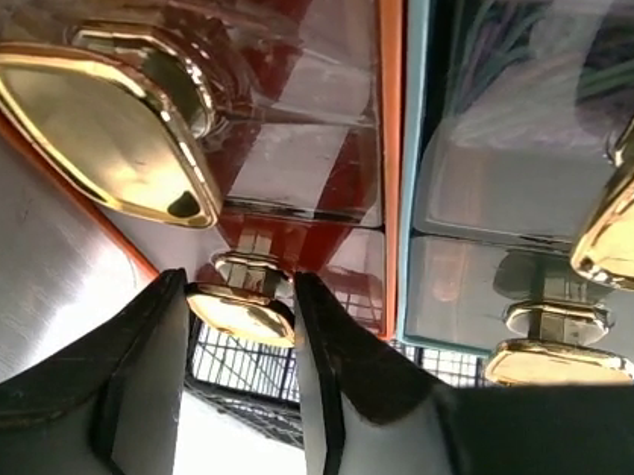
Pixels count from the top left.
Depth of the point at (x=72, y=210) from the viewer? Looks like 0.13 meters.
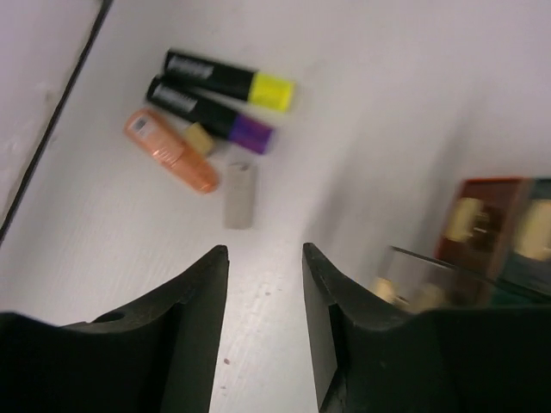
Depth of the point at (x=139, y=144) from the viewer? Looks like 0.27 meters.
